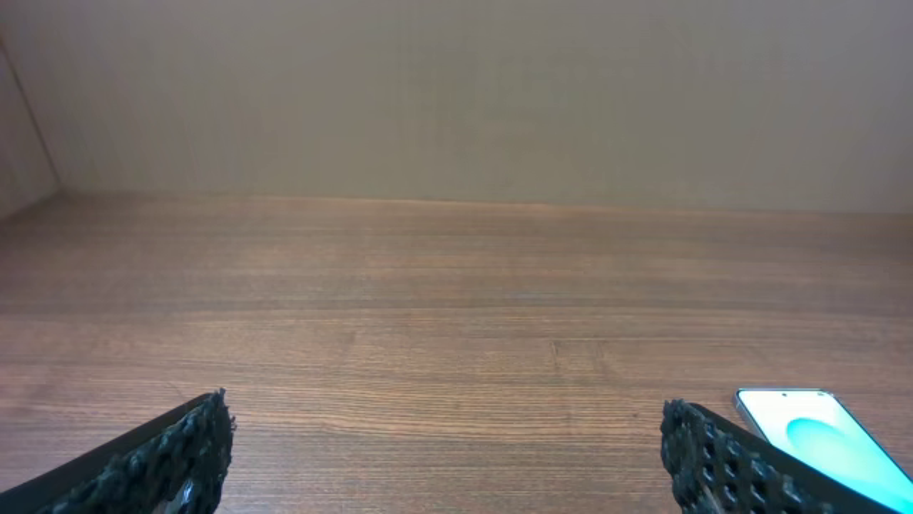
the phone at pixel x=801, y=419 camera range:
31 cm.
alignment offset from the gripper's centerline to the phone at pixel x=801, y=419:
Right: 23 cm / down: 16 cm.
